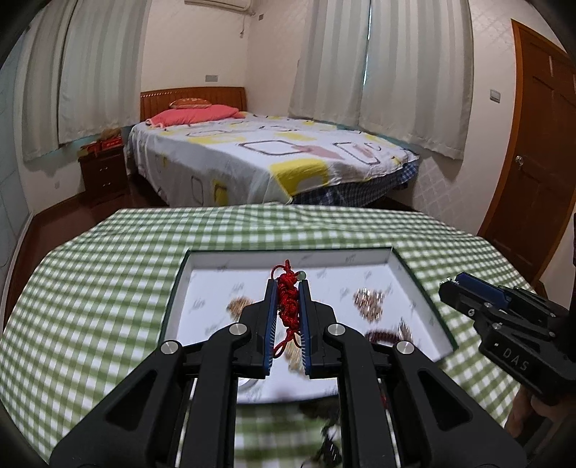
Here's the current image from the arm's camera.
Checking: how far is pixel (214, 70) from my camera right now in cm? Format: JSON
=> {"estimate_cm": 203.5}
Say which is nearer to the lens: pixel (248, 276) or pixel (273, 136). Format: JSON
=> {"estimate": "pixel (248, 276)"}
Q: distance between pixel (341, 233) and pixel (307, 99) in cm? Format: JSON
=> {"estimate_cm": 191.2}
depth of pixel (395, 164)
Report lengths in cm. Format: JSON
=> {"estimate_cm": 118.1}
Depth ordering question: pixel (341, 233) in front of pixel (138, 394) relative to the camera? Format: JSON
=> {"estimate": false}
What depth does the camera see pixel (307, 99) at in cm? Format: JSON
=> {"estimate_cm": 183.8}
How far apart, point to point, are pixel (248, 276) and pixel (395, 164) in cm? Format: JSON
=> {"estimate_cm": 121.1}
